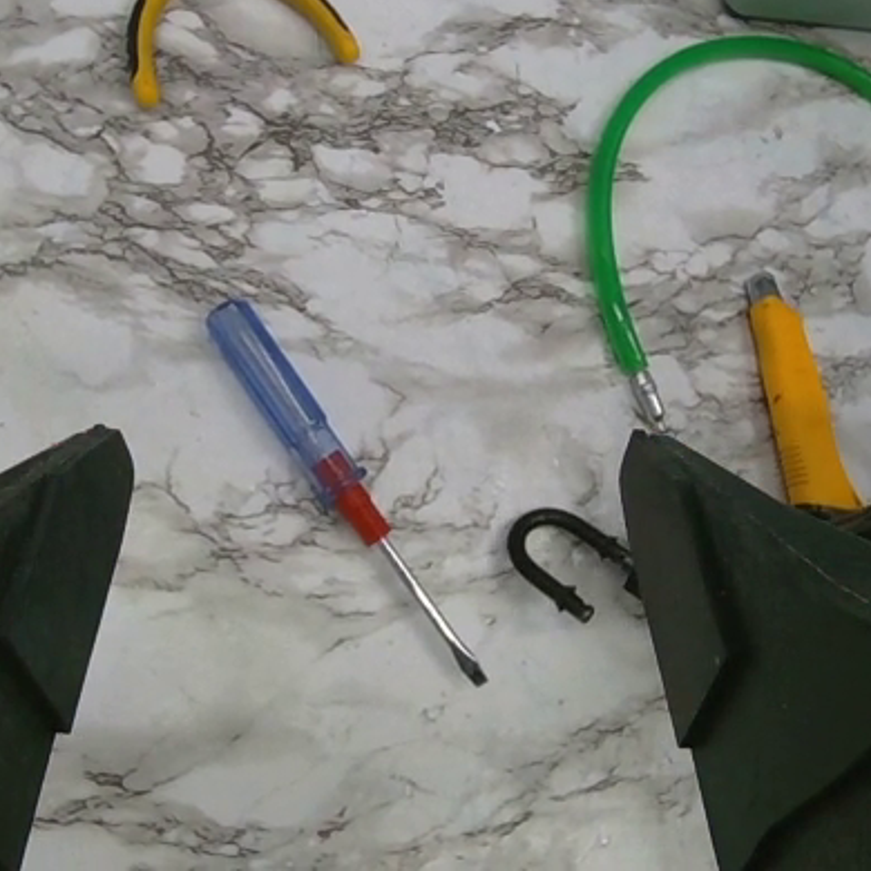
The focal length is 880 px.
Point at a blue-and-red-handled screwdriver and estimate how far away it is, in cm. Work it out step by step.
Position in the image: (240, 333)
Edges: (220, 306), (476, 685)
Size in the image = √((476 - 220)² + (685 - 306)²) = 457 px
Physical size ≈ 19.2 cm
Distance from the camera = focal length · physical size / size in the image = 880 · 19.2 / 457 = 37.0 cm
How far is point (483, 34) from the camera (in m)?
0.480
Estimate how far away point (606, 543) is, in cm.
39.8
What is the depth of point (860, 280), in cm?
50.5
